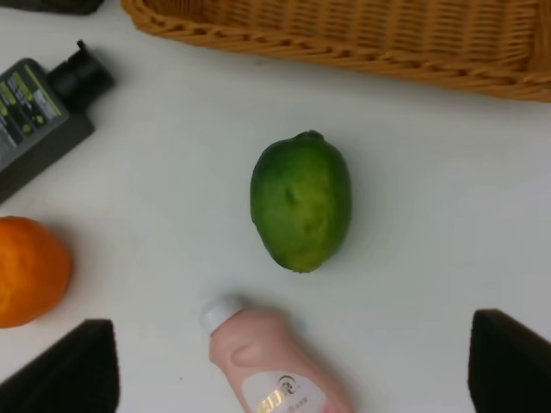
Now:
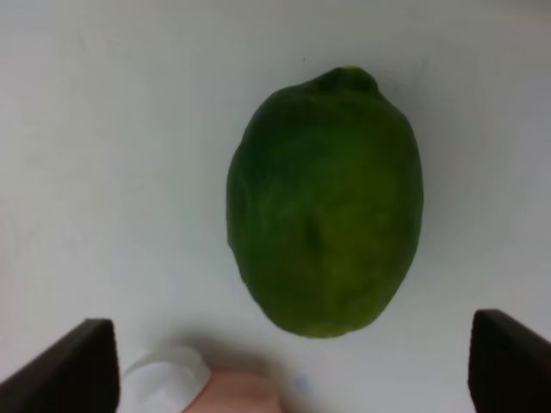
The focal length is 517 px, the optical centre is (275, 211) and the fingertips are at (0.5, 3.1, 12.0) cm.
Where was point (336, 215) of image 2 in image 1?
[299, 183]
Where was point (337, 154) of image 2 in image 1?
[299, 156]
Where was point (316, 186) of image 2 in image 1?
[288, 170]
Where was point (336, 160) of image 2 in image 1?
[298, 159]
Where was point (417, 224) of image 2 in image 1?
[347, 200]
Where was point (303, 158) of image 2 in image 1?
[282, 158]
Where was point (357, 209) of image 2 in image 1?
[309, 181]
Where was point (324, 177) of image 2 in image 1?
[292, 166]
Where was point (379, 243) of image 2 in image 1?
[322, 198]
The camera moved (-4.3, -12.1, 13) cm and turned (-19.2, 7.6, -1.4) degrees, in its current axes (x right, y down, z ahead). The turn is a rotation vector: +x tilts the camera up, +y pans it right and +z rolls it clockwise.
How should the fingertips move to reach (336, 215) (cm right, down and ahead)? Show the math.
In image 1: (299, 183)
Lens distortion: small
Without the rotation = (299, 183) rotated by (19.2, -7.6, 1.4) degrees = (232, -2)
Disparity in y = -2 − 215 = -217 px
Pixels from centre = -2 − 211 = -213 px
Depth = (focal length × move down − pixels from centre × move ahead) ÷ disparity = (517 × (-12.1) − (-213) × 13) ÷ (-217) = (-6255.7 − (-2769)) ÷ (-217) = -3486.7 ÷ (-217) = 16.1 cm
Right of the camera = (x − centre x) × depth ÷ focal length = (336 − 275) × 16.1 ÷ 517 = 1.9 cm
Down from the camera = (y − centre y) × depth ÷ focal length = (215 − 211) × 16.1 ÷ 517 = 0.1 cm
From the fingertips = (right, down, depth) − fingertips = (1.9, 0.1, 16.1) − (0.5, 3.1, 12.0) = (1.4, -3.0, 4.1) cm
Would closing now pinch that exact spot? no
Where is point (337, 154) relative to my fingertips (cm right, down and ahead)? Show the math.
In image 1: (299, 156)
Lens distortion: small
Without the rotation = (299, 156) rotated by (19.2, -7.6, 1.4) degrees = (232, -34)
Disparity in y = -34 − 154 = -188 px
Pixels from centre = -34 − 211 = -245 px
Depth = (focal length × move down − pixels from centre × move ahead) ÷ disparity = (517 × (-12.1) − (-245) × 13) ÷ (-188) = (-6255.7 − (-3185)) ÷ (-188) = -3070.7 ÷ (-188) = 16.3 cm
Right of the camera = (x − centre x) × depth ÷ focal length = (337 − 275) × 16.3 ÷ 517 = 2.0 cm
Down from the camera = (y − centre y) × depth ÷ focal length = (154 − 211) × 16.3 ÷ 517 = -1.8 cm
From the fingertips = (right, down, depth) − fingertips = (2.0, -1.8, 16.3) − (0.5, 3.1, 12.0) = (1.5, -4.9, 4.3) cm
Would closing now pinch that exact spot? no
